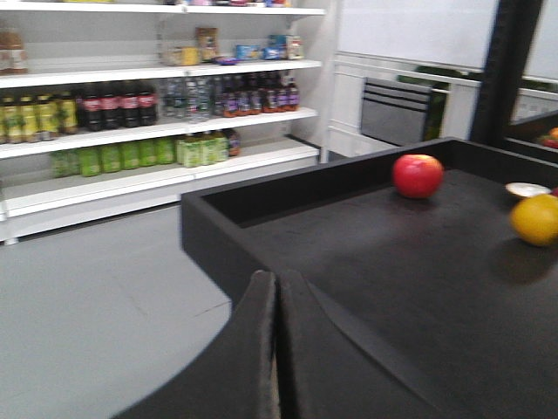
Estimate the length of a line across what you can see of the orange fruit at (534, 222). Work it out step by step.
Real span ≈ 8.0 cm
Edge pixels: (534, 196), (534, 244)
Span in the image = 244 - 196 = 48 px
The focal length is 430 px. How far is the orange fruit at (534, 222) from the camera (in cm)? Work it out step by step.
Depth = focal length × real span / span in the image = 430 × 8.0 / 48 = 71.7 cm
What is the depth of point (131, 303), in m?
1.778
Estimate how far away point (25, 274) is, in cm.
194.1
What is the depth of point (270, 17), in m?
3.064
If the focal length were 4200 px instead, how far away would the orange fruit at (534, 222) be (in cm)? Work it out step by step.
Depth = focal length × real span / span in the image = 4200 × 8.0 / 48 = 700.0 cm
